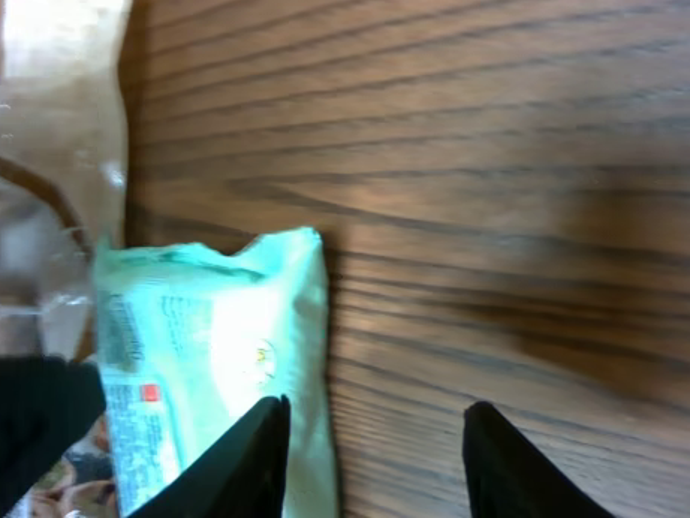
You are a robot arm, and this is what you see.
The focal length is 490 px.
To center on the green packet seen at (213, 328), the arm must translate left.
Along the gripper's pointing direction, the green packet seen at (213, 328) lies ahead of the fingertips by 0.030 m.
